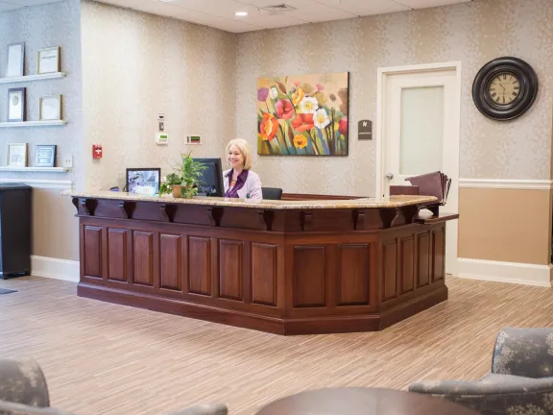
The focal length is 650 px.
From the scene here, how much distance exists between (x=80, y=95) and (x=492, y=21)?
4.31 meters

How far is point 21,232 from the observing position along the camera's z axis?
23.4ft

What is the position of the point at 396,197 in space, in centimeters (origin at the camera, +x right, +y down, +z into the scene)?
(100, -8, 554)

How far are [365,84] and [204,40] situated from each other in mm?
2034

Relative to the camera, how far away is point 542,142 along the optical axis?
6725 mm

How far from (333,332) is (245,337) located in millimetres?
676

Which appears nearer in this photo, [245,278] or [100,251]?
[245,278]

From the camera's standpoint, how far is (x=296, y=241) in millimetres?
4880

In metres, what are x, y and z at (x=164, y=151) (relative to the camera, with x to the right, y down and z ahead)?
(-1.29, -0.65, 7.50)

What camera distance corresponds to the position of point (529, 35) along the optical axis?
6.71 m

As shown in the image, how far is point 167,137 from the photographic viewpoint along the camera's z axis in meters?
7.51

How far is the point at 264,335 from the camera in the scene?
4922 millimetres

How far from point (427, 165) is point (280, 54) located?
2.32 meters

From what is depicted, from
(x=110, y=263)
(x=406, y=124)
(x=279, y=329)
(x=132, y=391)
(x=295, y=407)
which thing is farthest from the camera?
(x=406, y=124)

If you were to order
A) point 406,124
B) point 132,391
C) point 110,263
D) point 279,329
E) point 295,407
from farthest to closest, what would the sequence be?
1. point 406,124
2. point 110,263
3. point 279,329
4. point 132,391
5. point 295,407

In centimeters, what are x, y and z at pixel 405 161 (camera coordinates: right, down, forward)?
(149, -53, 760)

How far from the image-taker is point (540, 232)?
6.80 metres

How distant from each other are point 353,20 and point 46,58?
3.49 metres

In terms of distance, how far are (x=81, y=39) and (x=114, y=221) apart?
1.96 metres

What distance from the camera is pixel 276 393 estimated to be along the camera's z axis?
12.3ft

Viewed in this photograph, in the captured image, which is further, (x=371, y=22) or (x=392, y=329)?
(x=371, y=22)

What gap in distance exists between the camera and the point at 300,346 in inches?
184

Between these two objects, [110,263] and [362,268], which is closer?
[362,268]
